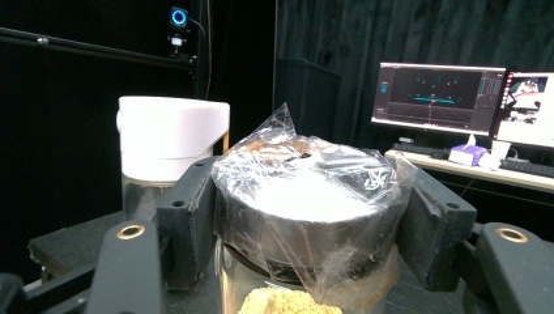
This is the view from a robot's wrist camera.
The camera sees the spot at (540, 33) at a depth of 147 cm.
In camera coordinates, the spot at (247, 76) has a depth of 143 cm.
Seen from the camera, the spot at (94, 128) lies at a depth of 110 cm.
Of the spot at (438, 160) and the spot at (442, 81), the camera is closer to the spot at (438, 160).
